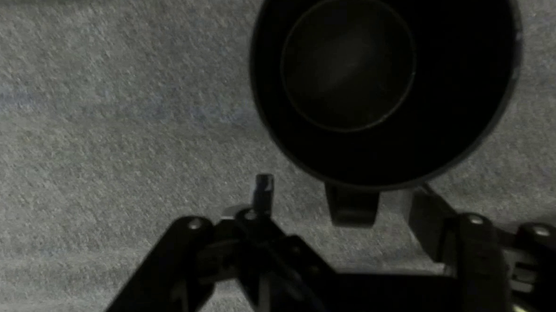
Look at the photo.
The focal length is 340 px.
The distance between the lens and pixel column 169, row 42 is 0.216 m.
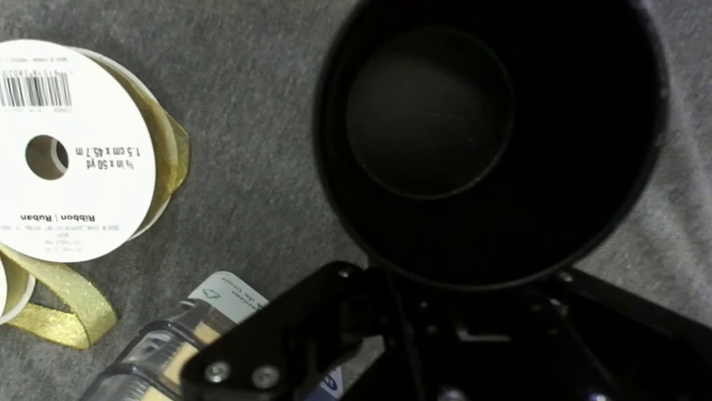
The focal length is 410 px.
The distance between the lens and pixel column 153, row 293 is 0.227 m.
